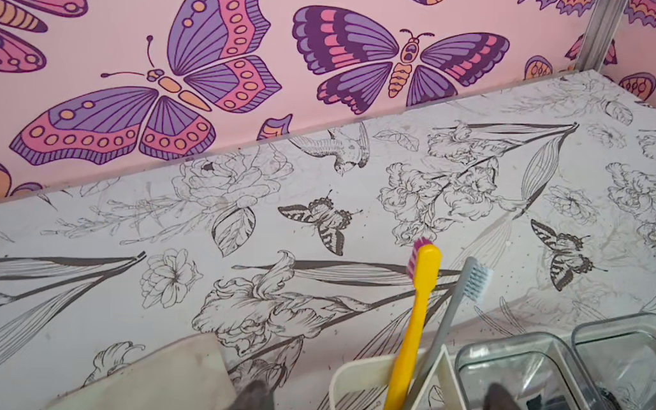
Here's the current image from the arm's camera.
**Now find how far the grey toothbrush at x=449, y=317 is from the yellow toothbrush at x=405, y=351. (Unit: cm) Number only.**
3.1

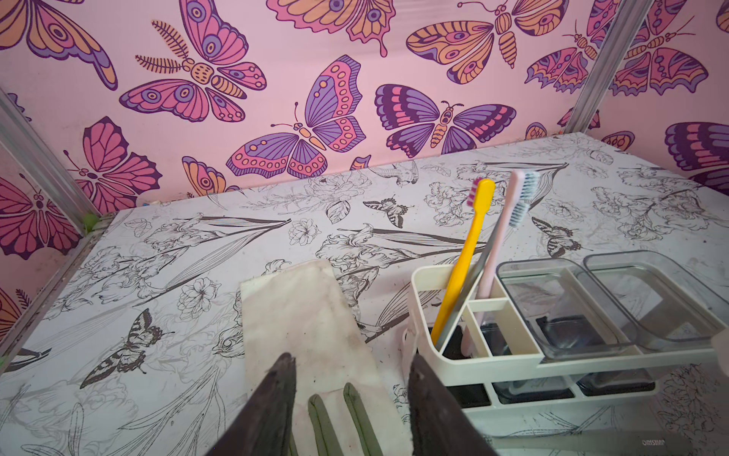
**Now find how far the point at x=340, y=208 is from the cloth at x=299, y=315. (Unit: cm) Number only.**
22.1

